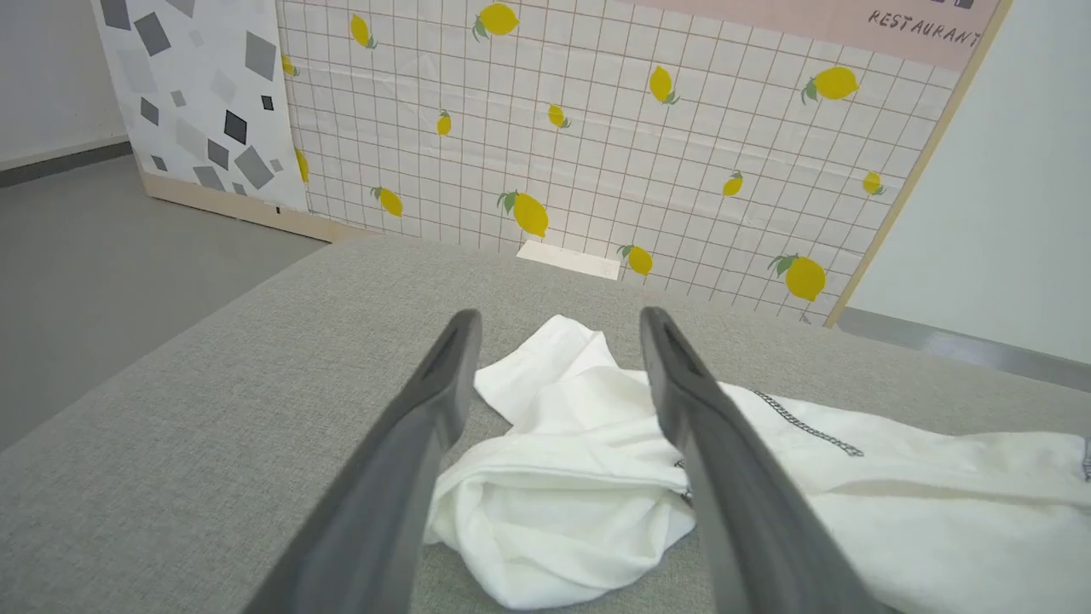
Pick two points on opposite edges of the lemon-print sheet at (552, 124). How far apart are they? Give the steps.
Physical size ≈ 122.9 cm
Opposite edges: (291, 68), (896, 198)
Size in pixels = √((896 - 291)² + (198 - 68)²) = 619 px
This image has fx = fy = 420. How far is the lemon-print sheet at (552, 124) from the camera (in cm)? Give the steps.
Depth = focal length · physical size / size in pixels = 420 · 122.9 / 619 = 83.4 cm
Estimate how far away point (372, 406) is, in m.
0.239
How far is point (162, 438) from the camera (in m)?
0.206
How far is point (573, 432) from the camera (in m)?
0.218
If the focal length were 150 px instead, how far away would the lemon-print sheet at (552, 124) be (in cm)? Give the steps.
Depth = focal length · physical size / size in pixels = 150 · 122.9 / 619 = 29.8 cm
